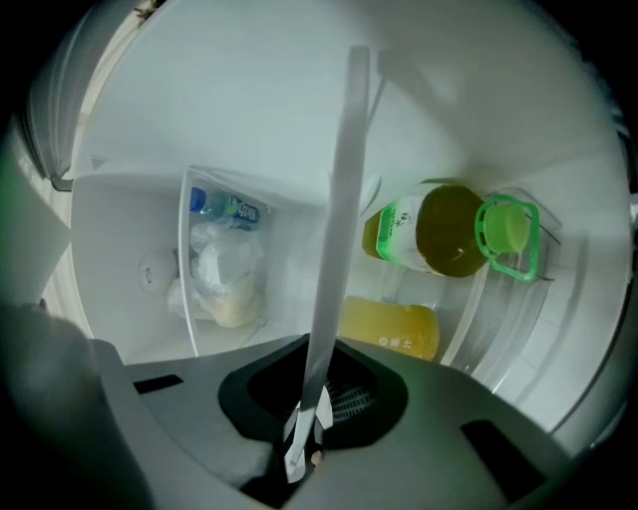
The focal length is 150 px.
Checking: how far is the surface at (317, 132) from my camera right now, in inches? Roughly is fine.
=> 4 in
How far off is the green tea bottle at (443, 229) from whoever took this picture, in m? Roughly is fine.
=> 0.10 m
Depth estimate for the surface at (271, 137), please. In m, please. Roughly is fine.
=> 0.11 m
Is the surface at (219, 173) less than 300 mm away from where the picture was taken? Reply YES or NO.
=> YES
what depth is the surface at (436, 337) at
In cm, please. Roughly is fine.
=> 16 cm
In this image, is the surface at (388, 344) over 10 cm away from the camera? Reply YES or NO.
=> YES
